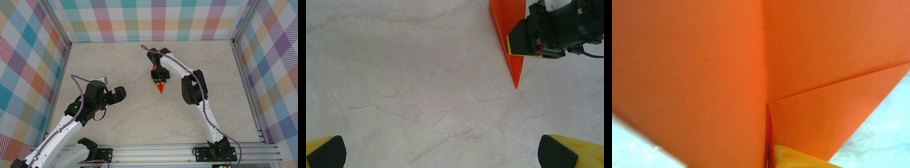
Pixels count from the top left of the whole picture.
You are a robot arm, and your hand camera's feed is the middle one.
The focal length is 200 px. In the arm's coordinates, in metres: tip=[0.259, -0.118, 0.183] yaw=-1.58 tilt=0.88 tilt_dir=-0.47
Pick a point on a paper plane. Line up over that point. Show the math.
Paper plane: at (508, 14)
Spot straight below the gripper: (373, 138)
Gap right in the image ≈ 0.216 m
Gap up in the image ≈ 0.213 m
Image right, in the arm's axes = (cos(yaw), sin(yaw)) = (cos(-1.58), sin(-1.58)) = (-0.009, -1.000)
Image up, in the arm's axes = (-sin(yaw), cos(yaw)) = (1.000, -0.009)
Move = gap right × image right + gap up × image up = 0.216 × (-0.009, -1.000) + 0.213 × (1.000, -0.009) = (0.211, -0.218) m
Goal = tip + move = (0.259, -0.118) + (0.211, -0.218) = (0.470, -0.336) m
Distance to move = √(0.211² + (-0.218)²) = 0.303 m
Already lined up (within 0.02 m)? 0.303 ≥ 0.02, so no
